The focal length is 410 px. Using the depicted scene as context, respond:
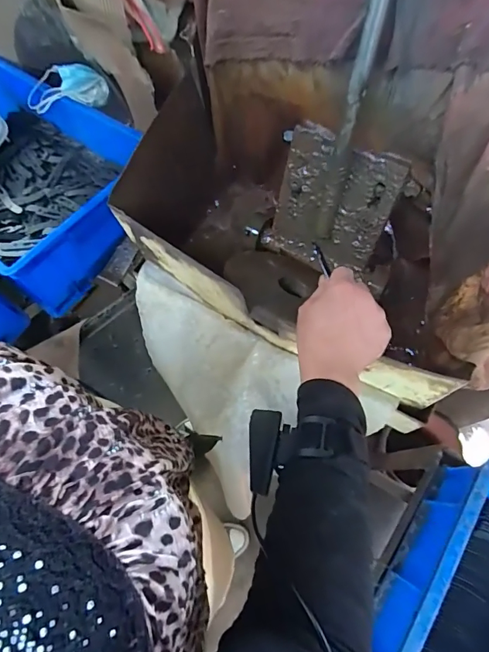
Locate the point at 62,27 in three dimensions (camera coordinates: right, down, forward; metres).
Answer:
(-0.262, -0.428, 0.621)

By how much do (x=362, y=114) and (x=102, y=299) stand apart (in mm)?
1115

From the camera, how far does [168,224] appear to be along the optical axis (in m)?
0.647

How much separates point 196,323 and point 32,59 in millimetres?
522

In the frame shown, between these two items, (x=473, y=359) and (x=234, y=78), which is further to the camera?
(x=234, y=78)

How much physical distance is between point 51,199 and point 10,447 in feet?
2.158

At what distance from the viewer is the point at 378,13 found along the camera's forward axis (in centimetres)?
37.5

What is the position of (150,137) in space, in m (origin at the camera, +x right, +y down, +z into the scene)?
(-0.120, -0.240, 0.541)

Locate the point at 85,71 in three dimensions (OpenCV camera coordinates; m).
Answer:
(-0.246, -0.394, 0.665)

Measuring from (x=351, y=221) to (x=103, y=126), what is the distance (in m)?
0.454

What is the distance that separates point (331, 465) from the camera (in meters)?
0.300

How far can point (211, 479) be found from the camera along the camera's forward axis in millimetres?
1218

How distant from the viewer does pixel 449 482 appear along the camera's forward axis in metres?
0.531

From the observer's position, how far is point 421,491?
1.851ft

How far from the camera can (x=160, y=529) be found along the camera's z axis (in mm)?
203

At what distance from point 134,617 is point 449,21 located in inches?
19.79

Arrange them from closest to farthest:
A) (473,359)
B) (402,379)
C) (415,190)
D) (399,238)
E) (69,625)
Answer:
(69,625) < (473,359) < (402,379) < (415,190) < (399,238)

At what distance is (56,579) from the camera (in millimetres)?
168

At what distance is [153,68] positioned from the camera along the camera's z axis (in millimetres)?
607

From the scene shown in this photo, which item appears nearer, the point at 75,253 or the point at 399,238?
the point at 75,253

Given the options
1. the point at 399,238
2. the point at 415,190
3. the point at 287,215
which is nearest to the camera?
the point at 415,190

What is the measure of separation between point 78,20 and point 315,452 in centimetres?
55.2

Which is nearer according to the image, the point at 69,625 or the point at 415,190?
the point at 69,625
